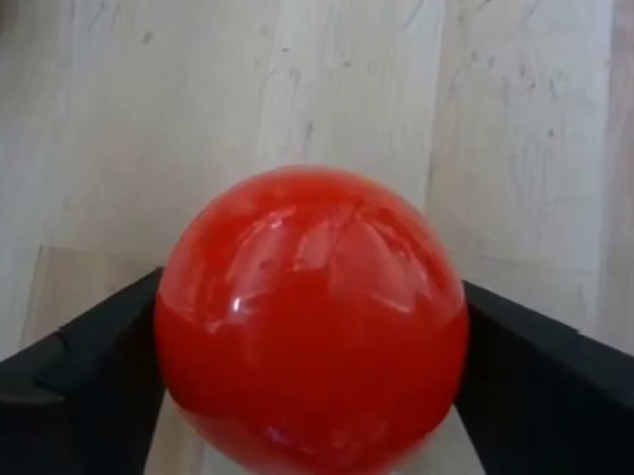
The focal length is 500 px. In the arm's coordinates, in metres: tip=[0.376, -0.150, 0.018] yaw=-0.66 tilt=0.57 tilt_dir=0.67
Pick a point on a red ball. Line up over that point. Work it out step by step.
Red ball: at (312, 307)
Going straight down, the gripper lands at: (303, 290)
Error right in the picture ≈ -0.008 m
Error up in the picture ≈ -0.004 m
Picture right, in the arm's axes = (cos(yaw), sin(yaw)) = (cos(-0.66), sin(-0.66)) = (0.790, -0.613)
Picture up, in the arm's axes = (-sin(yaw), cos(yaw)) = (0.613, 0.790)
Move = error right * picture right + error up * picture up = -0.008 * (0.790, -0.613) + (-0.004) * (0.613, 0.790) = (-0.009, 0.002) m
New position = tip + move = (0.376, -0.150) + (-0.009, 0.002) = (0.367, -0.148) m
Distance to move = sqrt((-0.009)^2 + 0.002^2) = 0.009 m
Lined up before the move (within 0.02 m)? 0.009 < 0.02, so yes
